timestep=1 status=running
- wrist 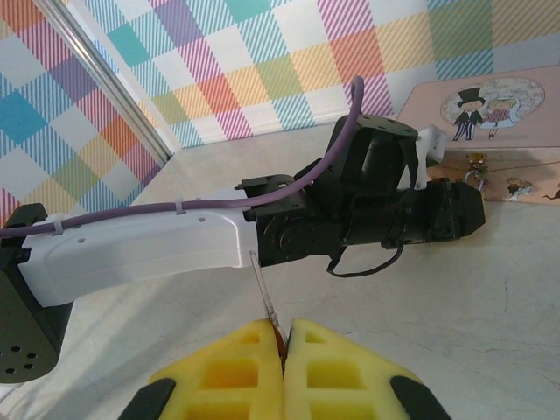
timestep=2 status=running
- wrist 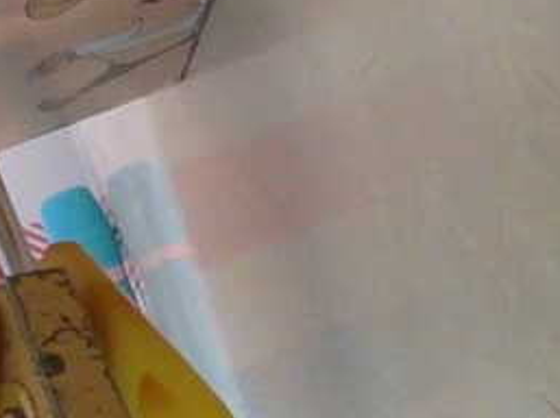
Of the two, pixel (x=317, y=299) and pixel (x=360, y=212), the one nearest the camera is pixel (x=360, y=212).
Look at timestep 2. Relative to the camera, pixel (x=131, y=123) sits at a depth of 13.2 inches.
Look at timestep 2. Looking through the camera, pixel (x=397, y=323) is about 5.9 inches away.
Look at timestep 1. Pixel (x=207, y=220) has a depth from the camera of 10.9 inches.
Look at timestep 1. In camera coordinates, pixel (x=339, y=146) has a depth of 10.5 inches.
